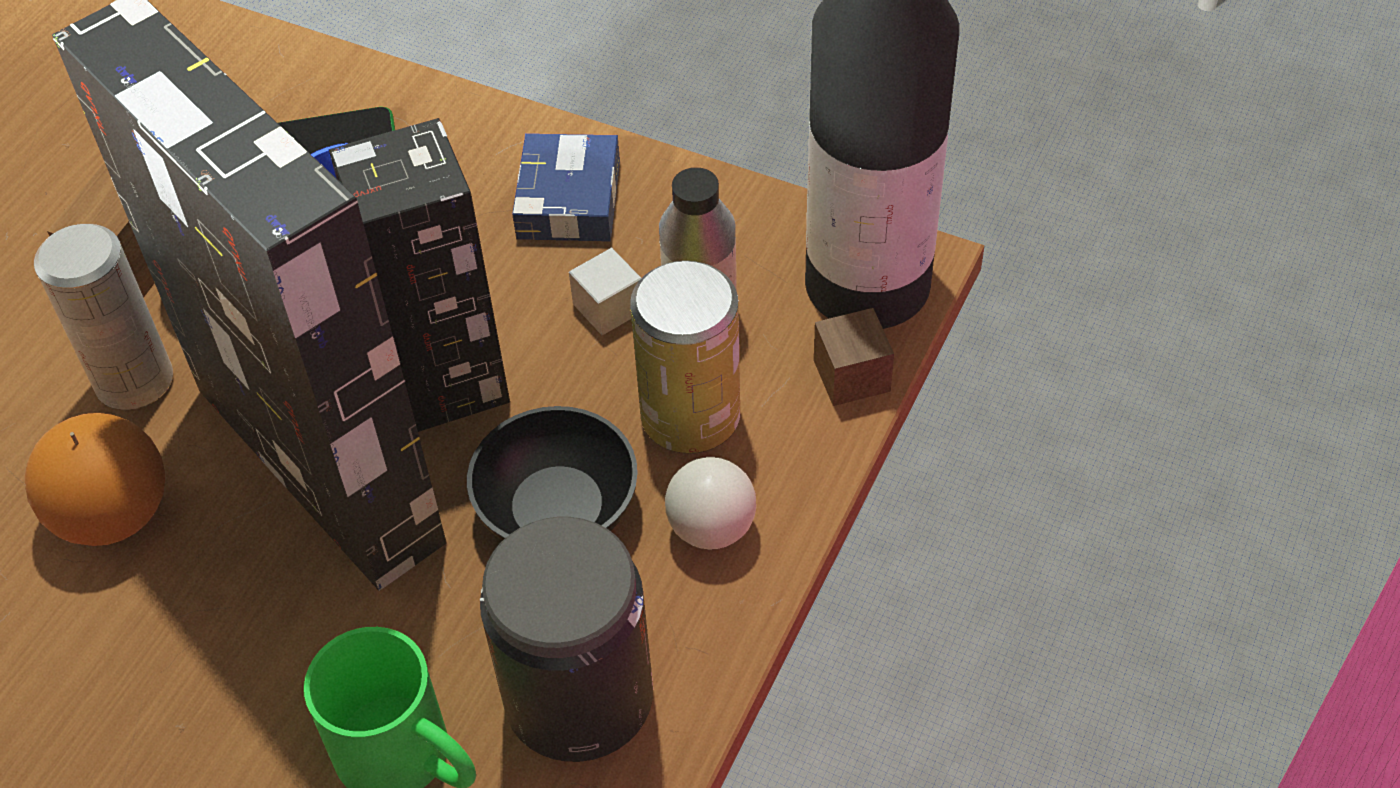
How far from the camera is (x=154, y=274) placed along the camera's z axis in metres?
1.108

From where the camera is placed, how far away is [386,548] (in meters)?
1.090

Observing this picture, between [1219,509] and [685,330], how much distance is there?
4.249ft

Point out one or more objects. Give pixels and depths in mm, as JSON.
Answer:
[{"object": "box", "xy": [428, 269], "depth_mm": 1074}]

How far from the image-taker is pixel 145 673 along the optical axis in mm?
1084

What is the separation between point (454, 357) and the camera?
114.3cm

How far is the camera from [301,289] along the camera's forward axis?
89.6cm

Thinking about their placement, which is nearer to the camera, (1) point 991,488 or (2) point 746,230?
(2) point 746,230

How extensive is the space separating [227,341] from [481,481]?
0.603 ft

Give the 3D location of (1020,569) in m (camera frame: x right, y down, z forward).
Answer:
(0.383, 0.210, 2.143)

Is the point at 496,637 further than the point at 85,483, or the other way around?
the point at 85,483

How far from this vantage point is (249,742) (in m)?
1.054

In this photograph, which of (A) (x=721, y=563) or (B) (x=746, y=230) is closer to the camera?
(A) (x=721, y=563)

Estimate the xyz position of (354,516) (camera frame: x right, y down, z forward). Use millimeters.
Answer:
(-202, 71, 1047)

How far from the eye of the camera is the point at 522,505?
3.757 ft

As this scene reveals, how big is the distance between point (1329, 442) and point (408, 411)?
5.087 feet

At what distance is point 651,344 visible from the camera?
108.7 cm

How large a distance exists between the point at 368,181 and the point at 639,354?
0.643 ft
